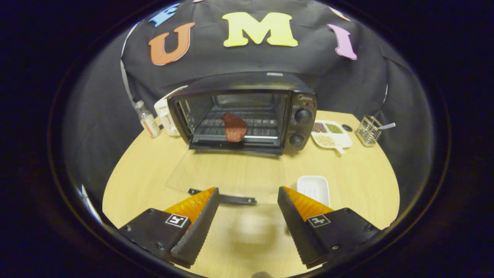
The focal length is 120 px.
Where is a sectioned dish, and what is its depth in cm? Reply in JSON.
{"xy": [331, 133], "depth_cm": 37.6}
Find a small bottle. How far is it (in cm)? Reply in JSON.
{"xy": [148, 122], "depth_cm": 37.7}
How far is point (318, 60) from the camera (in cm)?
42.0
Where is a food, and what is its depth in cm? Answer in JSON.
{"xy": [234, 126], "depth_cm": 33.4}
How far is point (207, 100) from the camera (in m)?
0.42
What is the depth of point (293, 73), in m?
0.50
